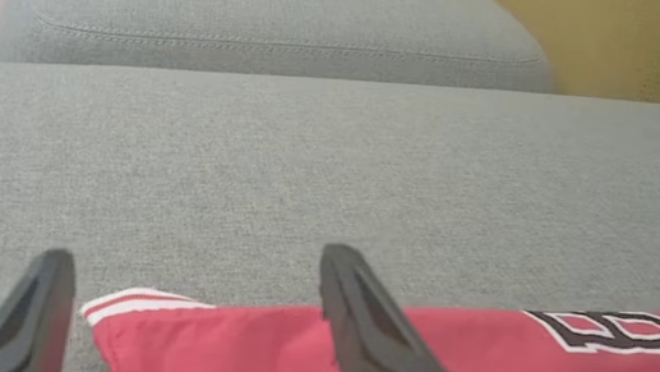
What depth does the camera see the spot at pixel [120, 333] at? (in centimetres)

17.6 centimeters

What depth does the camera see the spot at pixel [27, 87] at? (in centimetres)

33.7 centimeters

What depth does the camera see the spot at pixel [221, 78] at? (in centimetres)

39.8 centimeters

